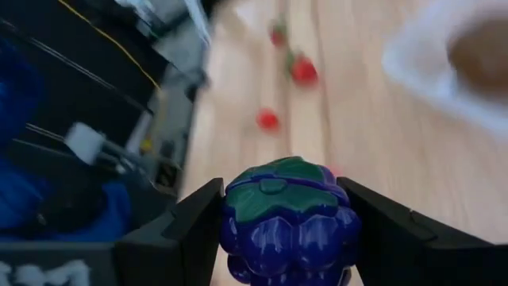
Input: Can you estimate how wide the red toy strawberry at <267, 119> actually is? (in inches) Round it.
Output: 1 inch
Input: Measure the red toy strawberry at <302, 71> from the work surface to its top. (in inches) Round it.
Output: 1 inch
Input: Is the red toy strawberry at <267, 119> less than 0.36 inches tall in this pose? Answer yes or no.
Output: No
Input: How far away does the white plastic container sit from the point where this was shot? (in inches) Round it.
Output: 10 inches
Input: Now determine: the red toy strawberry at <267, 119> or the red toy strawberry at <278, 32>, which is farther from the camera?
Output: The red toy strawberry at <278, 32>
